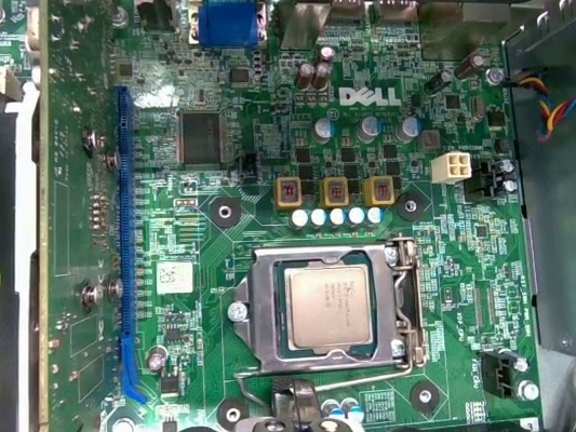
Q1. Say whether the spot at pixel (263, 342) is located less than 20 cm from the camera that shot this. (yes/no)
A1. Yes.

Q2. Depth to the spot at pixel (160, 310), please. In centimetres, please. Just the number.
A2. 15.4

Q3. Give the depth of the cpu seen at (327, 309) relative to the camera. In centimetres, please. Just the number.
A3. 16.0

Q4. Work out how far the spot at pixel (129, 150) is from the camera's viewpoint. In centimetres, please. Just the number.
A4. 15.2

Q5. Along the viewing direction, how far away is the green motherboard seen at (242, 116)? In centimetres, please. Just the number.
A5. 16.8

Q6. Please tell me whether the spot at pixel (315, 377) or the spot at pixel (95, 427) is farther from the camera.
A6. spot at pixel (315, 377)

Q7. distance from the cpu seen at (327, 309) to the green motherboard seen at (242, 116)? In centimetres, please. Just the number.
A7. 8.2

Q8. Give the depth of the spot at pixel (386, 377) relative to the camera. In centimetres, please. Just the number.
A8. 16.6

